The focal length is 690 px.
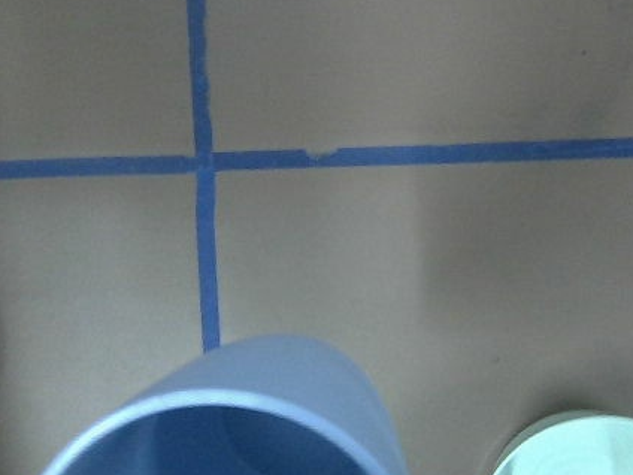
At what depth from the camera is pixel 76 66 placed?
37.5 cm

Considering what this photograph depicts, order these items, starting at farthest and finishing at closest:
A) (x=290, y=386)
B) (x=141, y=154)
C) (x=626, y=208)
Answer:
(x=141, y=154), (x=626, y=208), (x=290, y=386)

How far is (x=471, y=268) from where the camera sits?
0.354 metres

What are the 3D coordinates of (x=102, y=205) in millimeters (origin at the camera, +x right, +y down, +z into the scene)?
(-114, -17, 378)

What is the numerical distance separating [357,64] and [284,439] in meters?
0.203

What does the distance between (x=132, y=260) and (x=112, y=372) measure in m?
0.063

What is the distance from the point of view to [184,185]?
0.372m

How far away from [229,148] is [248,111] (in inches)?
0.85

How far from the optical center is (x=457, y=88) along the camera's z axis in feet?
1.146

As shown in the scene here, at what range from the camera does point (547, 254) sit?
0.349 meters

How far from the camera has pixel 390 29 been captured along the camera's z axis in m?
0.352

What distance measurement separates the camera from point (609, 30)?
0.337 m

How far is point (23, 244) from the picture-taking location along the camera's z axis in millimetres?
386

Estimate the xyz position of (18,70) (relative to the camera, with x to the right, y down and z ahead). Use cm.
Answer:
(-15.6, -8.7, 38.0)

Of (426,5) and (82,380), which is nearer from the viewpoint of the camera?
(426,5)

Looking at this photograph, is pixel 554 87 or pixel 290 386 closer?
pixel 290 386

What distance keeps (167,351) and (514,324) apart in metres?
0.186

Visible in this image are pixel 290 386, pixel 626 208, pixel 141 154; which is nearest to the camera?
pixel 290 386

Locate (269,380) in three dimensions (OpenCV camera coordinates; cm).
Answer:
(-1.1, 3.2, 15.7)

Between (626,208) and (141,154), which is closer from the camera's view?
(626,208)

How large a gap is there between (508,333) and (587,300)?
1.71 inches

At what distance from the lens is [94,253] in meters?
0.381

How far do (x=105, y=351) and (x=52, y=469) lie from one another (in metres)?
0.258
